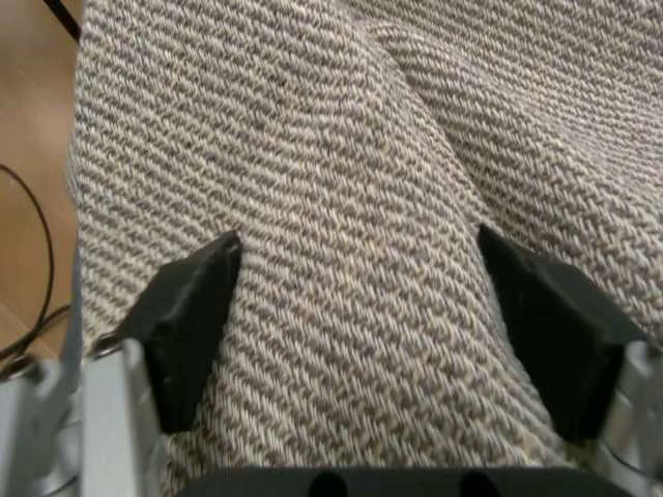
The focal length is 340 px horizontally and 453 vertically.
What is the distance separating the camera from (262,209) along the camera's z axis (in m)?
0.139

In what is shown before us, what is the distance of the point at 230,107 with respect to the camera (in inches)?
5.97

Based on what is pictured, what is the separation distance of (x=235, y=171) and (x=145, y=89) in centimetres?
5.2

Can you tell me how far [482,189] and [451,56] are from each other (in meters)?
0.052

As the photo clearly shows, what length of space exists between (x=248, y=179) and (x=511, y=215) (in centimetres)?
11.4

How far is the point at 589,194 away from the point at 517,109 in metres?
0.041

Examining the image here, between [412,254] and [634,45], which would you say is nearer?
[412,254]

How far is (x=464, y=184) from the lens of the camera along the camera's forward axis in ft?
0.475

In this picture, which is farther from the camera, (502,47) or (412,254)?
(502,47)

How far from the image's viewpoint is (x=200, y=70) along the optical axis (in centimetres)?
15.3

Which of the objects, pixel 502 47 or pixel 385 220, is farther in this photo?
pixel 502 47

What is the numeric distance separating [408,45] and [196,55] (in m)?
0.101

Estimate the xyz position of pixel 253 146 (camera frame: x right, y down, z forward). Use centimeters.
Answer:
(-3.3, -3.4, 14.9)

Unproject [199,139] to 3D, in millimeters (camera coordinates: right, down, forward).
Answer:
(-58, -38, 151)

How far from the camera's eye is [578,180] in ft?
0.427

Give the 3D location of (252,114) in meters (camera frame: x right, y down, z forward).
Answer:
(-0.034, -0.046, 0.151)

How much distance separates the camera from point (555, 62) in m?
0.174

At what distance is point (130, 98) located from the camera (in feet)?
0.502

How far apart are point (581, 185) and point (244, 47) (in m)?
0.146

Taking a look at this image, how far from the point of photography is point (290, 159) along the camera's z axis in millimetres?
142

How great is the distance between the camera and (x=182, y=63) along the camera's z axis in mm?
153
